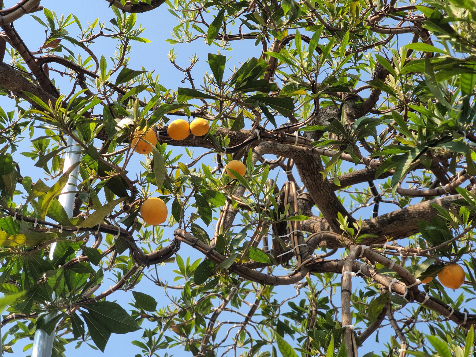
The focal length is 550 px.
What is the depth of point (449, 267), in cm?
107.5
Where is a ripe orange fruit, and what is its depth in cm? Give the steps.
Location: (154, 211)
Edge pixels: (147, 199), (161, 223)
Apparent size = sqrt((161 - 147)^2 + (223 - 199)^2) = 28 px
Physical size ≈ 5.2 cm
Distance from the camera = focal length * physical size / apparent size = 550 * 5.2 / 28 = 102.1 cm
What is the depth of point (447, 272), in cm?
107.2
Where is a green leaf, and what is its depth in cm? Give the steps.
Location: (112, 317)
Edge pixels: (84, 305), (138, 329)
Apparent size = sqrt((138 - 84)^2 + (329 - 305)^2) = 59 px
Physical size ≈ 10.8 cm
Distance from the camera = focal length * physical size / apparent size = 550 * 10.8 / 59 = 100.7 cm
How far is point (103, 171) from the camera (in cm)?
103.8
